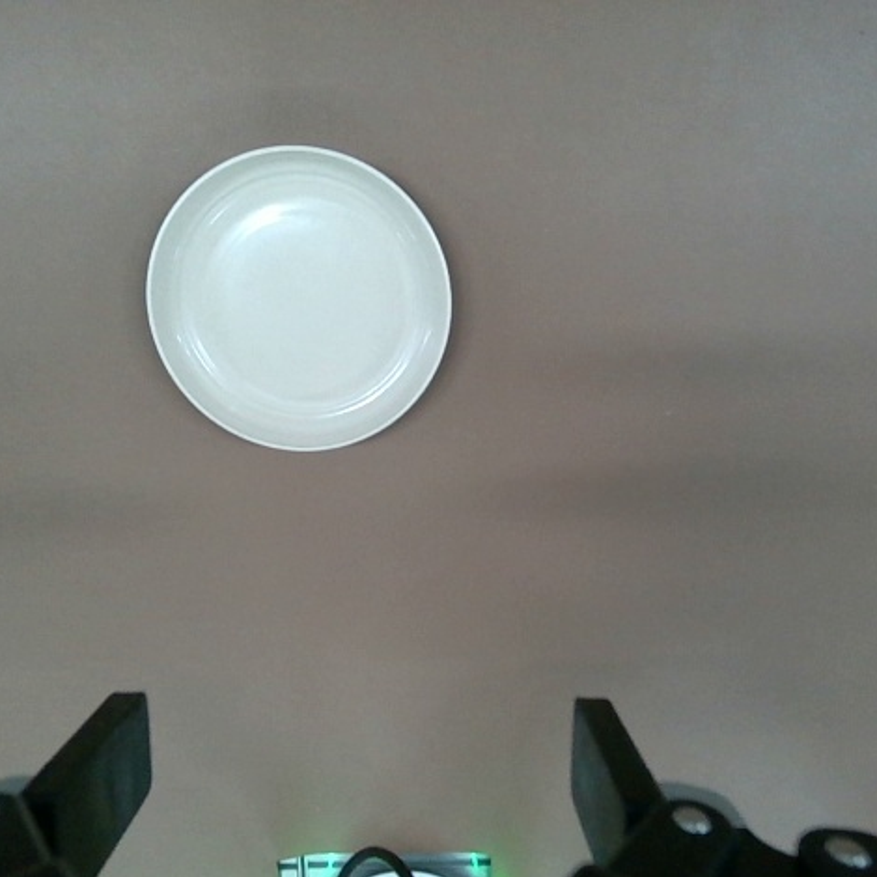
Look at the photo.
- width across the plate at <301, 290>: 19.8 cm
